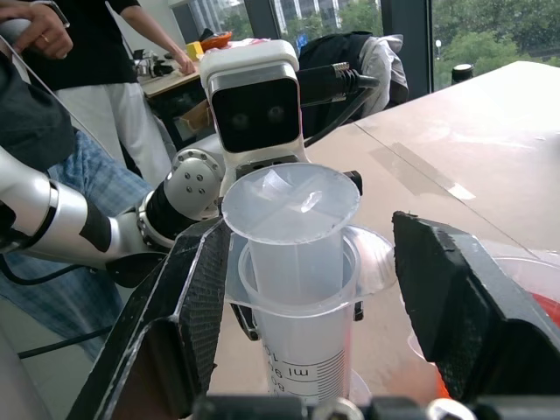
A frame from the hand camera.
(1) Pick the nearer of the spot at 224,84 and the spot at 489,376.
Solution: spot at 489,376
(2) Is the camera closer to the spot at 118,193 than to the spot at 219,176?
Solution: nope
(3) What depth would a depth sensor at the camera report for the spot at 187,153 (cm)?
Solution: 28.1
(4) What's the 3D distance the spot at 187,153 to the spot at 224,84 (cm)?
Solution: 13.2
